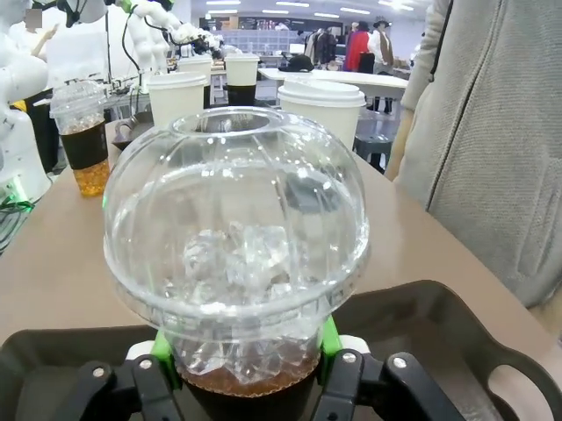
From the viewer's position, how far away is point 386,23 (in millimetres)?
4406

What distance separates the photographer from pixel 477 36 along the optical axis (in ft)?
1.09

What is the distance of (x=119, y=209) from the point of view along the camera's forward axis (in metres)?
0.09

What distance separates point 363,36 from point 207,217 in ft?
20.10

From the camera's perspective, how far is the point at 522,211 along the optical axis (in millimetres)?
340

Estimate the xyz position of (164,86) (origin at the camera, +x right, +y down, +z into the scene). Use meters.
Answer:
(-0.156, -0.177, 0.380)

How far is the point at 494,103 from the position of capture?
0.34m

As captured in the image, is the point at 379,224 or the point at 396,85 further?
the point at 396,85

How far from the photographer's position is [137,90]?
207.7 cm

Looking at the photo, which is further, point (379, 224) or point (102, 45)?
point (102, 45)

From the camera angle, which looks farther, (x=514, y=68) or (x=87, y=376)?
(x=514, y=68)

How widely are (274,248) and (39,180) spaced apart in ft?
3.02

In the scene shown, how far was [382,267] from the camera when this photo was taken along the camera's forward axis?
1.044 feet

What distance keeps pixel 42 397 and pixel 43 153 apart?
9.578ft

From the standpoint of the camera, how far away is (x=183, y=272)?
0.283 feet

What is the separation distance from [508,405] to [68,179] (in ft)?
2.29

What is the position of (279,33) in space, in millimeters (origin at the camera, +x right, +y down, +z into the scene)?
(-36, -3786, 5751)

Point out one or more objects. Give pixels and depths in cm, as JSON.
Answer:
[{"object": "cup", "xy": [235, 254], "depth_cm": 8.7}]
